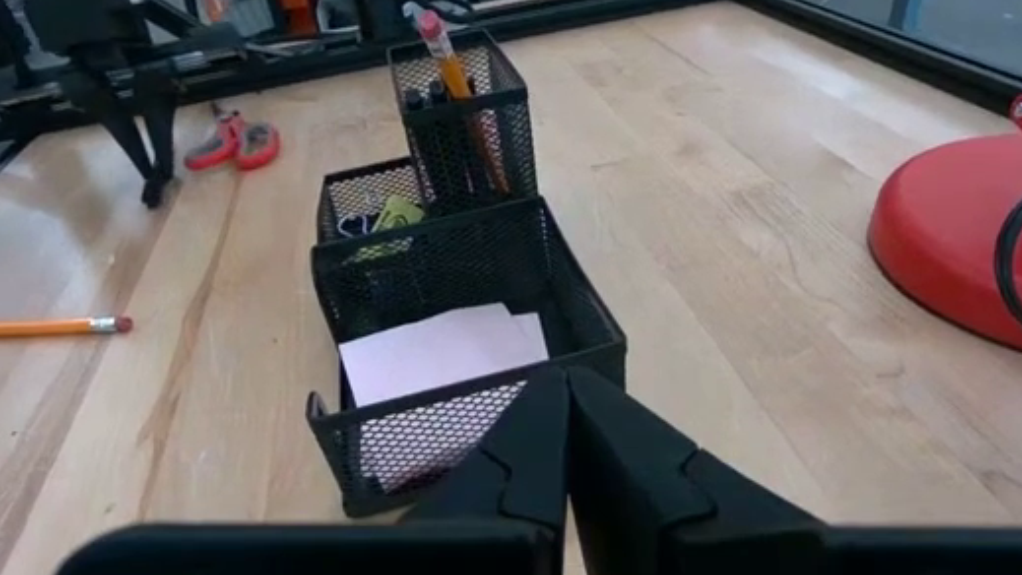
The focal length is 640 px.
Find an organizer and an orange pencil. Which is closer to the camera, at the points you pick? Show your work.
Organizer: pixel (471, 146), depth ≈ 26.2 cm
Orange pencil: pixel (105, 323), depth ≈ 32.7 cm
Comparison: 26.2 < 32.7
Closer to the camera: organizer
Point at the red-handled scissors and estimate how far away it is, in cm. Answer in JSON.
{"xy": [245, 142], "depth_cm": 49.7}
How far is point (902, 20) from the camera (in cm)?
246.5
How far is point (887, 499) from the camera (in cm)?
20.1
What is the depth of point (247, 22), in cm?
225.7
